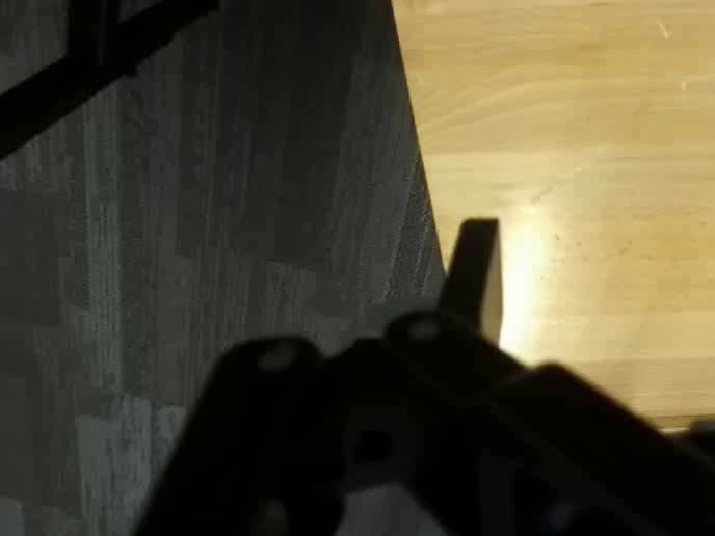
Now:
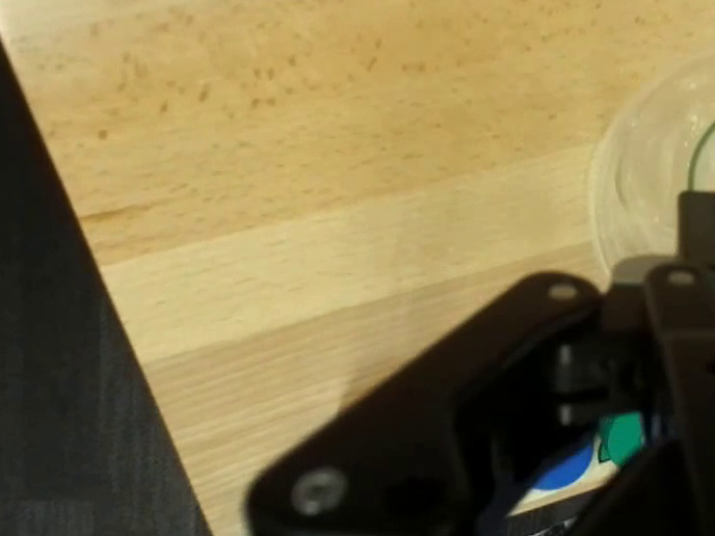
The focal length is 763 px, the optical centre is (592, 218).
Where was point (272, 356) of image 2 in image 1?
hidden
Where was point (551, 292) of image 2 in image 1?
on the gripper
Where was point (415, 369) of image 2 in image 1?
on the gripper
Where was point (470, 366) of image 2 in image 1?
on the gripper
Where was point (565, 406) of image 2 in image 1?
on the gripper
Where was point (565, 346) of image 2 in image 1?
on the gripper
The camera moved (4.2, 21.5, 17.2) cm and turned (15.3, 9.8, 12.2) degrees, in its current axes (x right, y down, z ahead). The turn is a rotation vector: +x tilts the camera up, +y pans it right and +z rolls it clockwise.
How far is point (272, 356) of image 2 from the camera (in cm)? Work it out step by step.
Same point in image 1: hidden, so can't triangulate
Depth by eye ≈ 31.5 cm
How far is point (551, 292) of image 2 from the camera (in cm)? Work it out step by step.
Same point in image 1: it moves with the camera, so can't triangulate
Depth by eye ≈ 11.9 cm
